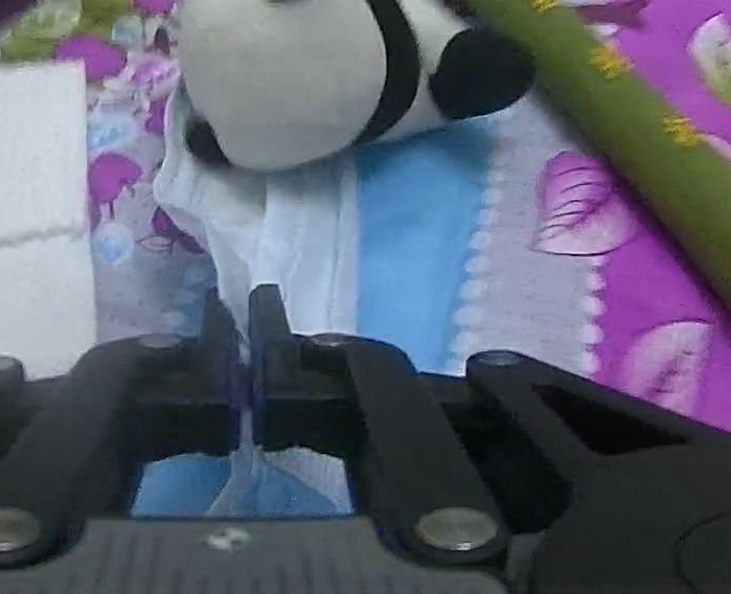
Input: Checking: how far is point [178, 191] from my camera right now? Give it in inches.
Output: 8.7
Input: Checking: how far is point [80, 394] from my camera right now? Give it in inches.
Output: 3.6
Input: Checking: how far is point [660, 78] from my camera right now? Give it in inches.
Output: 10.8
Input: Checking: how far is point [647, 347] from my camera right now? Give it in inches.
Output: 8.8
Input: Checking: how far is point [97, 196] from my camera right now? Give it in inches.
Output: 8.9
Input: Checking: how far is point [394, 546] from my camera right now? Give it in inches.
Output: 2.7
